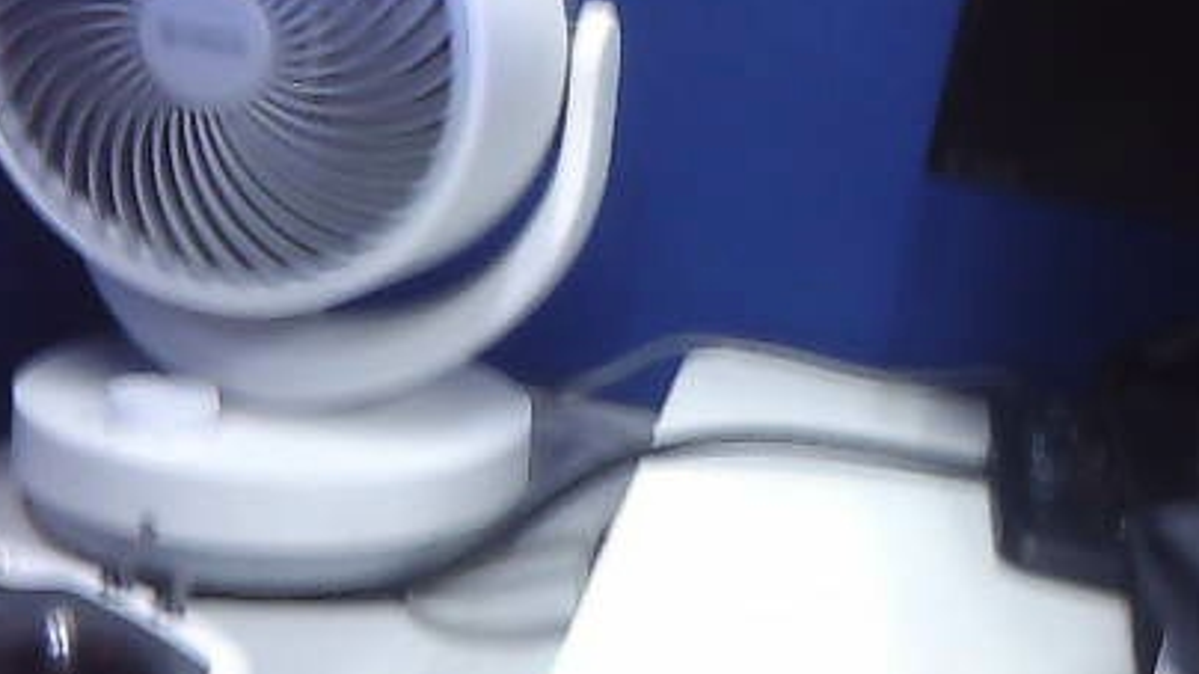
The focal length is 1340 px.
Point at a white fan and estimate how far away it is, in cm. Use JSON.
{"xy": [274, 63], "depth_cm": 46.5}
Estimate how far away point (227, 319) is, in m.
0.528
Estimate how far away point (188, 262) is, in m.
0.488
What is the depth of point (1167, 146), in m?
0.575
